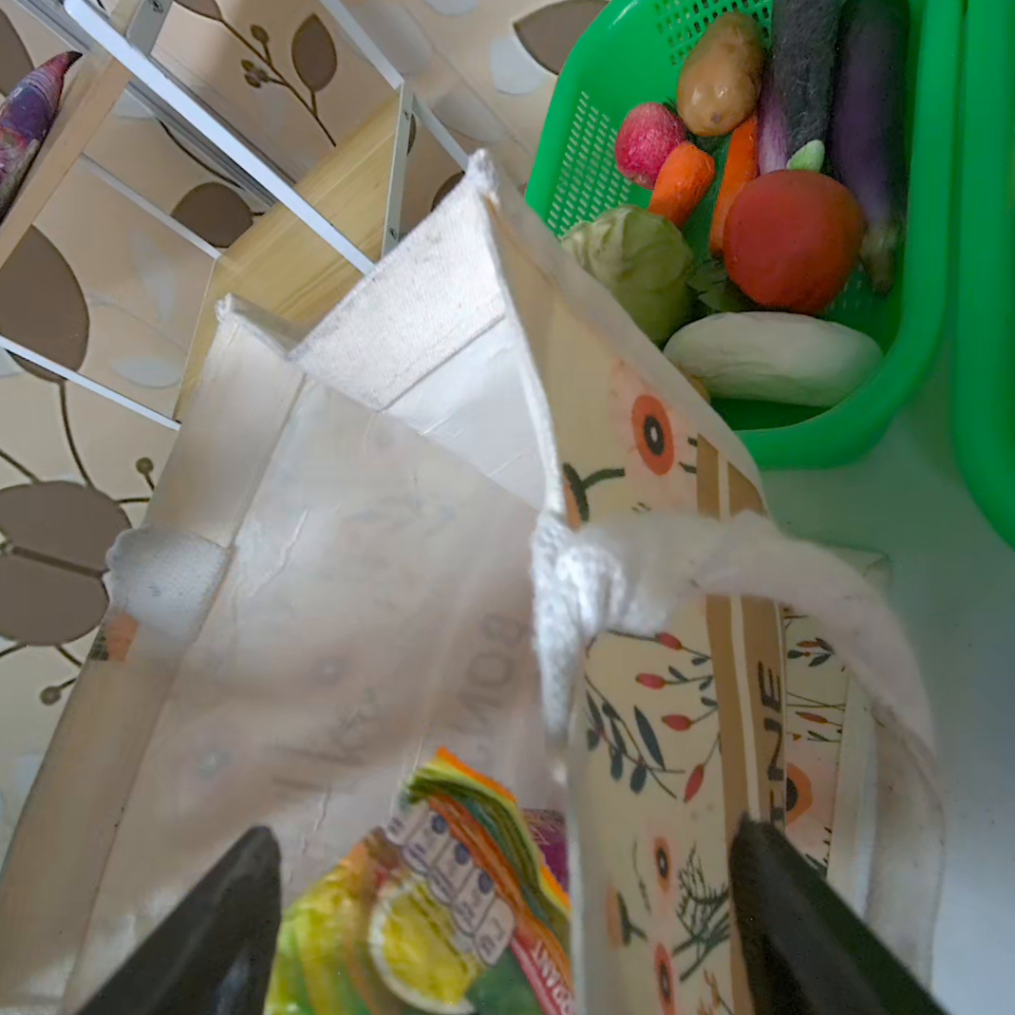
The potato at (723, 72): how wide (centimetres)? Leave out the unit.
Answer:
5.5
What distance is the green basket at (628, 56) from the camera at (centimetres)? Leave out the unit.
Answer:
49.6
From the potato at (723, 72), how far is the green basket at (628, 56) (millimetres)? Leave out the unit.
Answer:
102
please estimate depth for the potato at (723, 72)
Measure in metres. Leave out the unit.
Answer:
0.426
